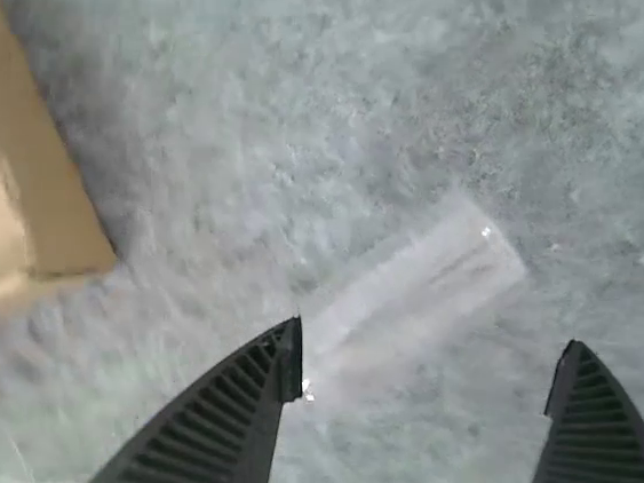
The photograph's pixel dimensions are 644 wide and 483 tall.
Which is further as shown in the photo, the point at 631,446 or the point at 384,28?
the point at 384,28

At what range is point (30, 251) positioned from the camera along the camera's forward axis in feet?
0.543

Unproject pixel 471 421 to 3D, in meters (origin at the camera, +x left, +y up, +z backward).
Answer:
(-0.058, -0.070, -0.196)

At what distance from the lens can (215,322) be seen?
0.212m

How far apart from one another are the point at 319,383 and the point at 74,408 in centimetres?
10.6

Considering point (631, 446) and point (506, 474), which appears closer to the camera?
point (631, 446)

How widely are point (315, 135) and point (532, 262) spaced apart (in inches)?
3.77

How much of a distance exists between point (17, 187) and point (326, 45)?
0.386 ft

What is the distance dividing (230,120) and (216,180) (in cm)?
2.4

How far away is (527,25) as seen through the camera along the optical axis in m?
0.186

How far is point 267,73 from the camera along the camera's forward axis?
20.4 cm

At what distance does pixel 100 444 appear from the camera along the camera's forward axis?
22.3cm

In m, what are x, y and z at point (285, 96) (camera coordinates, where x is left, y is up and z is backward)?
(0.014, 0.056, -0.203)

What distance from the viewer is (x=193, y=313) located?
213 millimetres

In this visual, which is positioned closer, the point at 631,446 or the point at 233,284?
the point at 631,446

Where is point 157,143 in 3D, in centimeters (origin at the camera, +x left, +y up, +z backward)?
(6.6, 3.9, -21.3)

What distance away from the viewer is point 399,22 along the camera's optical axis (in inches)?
7.64

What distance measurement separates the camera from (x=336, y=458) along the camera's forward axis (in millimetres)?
205

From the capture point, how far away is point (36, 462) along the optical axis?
0.748ft

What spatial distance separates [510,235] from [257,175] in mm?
100

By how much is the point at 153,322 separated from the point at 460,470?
137 mm
